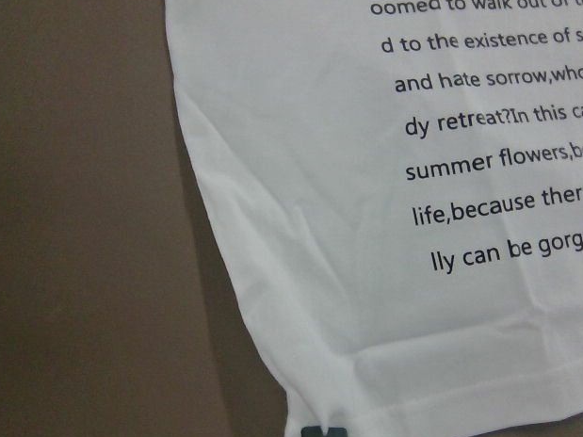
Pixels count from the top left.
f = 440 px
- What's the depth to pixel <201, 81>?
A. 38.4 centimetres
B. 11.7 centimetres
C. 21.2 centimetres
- C.
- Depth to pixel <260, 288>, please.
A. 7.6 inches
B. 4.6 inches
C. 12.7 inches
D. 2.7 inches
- A.
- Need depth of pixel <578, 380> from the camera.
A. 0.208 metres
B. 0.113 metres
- A.
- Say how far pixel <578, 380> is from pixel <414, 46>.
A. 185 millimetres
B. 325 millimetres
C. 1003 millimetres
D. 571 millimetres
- A.
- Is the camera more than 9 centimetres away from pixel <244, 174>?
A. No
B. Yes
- B.
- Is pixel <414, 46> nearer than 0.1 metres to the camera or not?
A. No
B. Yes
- A.
